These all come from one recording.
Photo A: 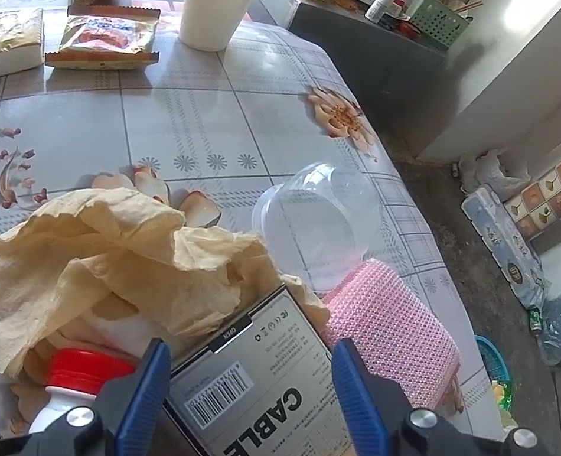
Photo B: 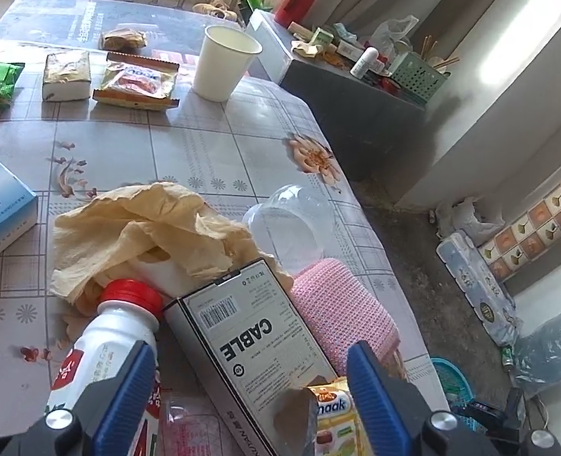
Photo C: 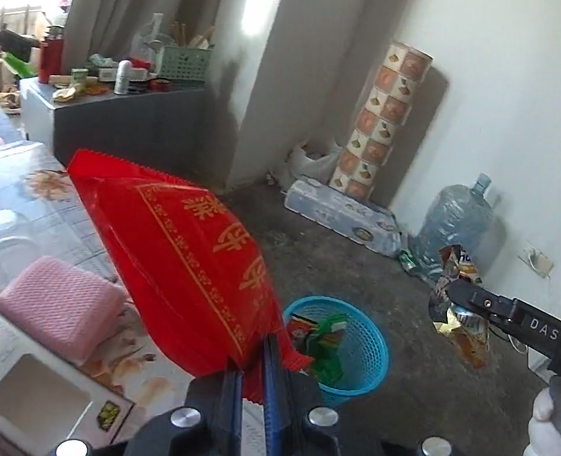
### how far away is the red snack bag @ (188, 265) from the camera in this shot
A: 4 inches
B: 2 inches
A

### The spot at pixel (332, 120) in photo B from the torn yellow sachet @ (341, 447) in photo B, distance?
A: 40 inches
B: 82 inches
A

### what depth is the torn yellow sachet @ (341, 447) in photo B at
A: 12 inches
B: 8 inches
B

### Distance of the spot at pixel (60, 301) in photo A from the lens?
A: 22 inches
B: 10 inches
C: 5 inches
C

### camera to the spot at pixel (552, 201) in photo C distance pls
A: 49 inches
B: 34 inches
A

